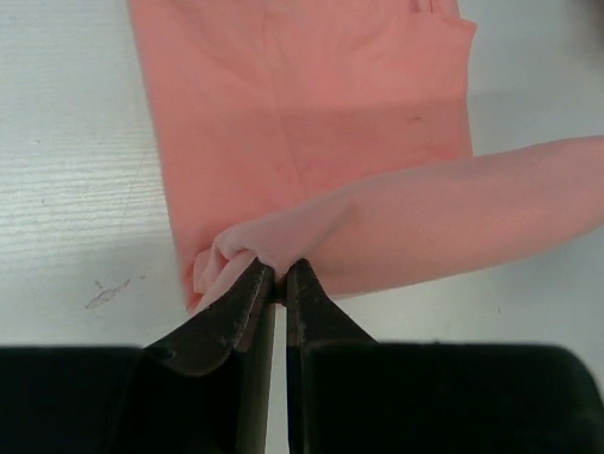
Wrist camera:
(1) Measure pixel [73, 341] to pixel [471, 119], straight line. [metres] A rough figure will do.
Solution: 0.33
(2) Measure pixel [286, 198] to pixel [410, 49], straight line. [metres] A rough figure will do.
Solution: 0.16
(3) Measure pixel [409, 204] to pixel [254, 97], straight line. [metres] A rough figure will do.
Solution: 0.18
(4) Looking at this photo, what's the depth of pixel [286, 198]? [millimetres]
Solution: 318
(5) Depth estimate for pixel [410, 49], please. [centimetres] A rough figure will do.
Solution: 36
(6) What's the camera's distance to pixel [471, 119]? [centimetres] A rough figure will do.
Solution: 38
